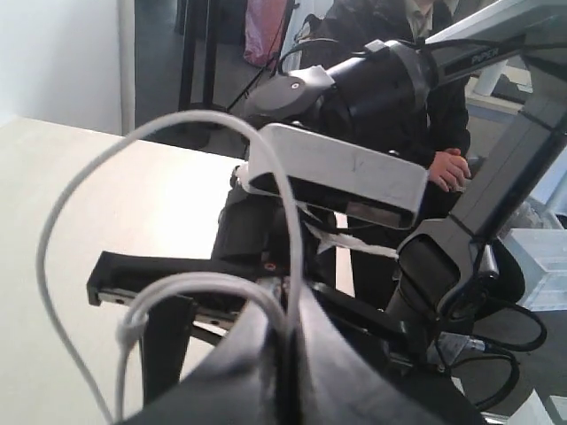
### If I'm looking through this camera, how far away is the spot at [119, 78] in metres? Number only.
1.44

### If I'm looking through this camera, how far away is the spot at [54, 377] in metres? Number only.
0.49

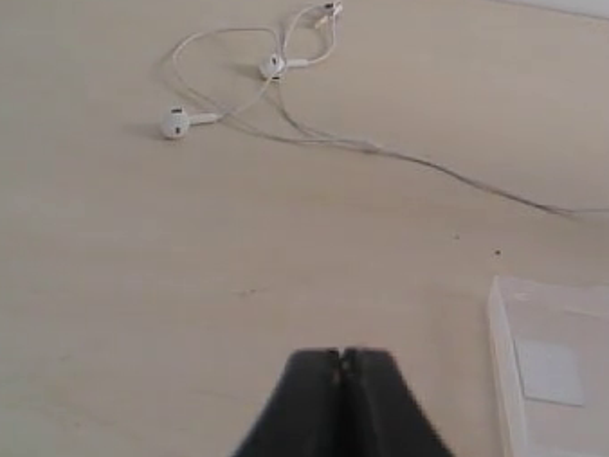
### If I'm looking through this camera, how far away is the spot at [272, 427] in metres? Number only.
0.09

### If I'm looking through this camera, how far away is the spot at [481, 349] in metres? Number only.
0.40

